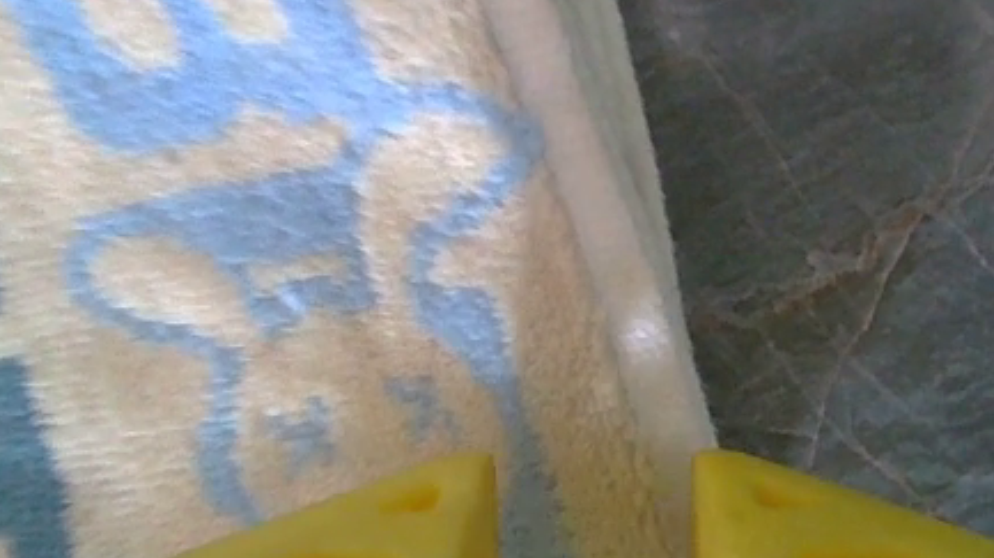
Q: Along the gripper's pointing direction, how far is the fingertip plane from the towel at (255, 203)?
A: about 22 mm
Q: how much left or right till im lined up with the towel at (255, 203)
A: left by 39 mm
